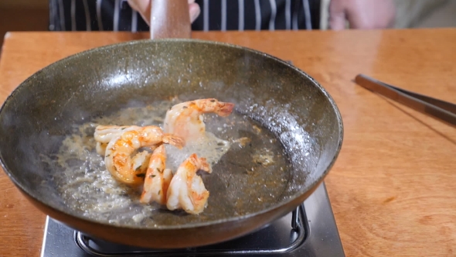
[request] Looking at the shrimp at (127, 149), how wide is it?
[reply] 3.7 cm
